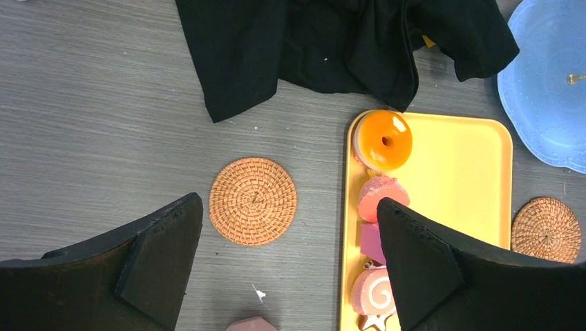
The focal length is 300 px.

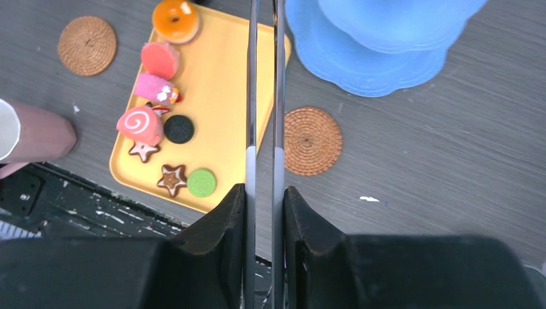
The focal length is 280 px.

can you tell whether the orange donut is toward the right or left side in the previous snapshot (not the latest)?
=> Right
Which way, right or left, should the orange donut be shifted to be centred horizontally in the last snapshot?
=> Right
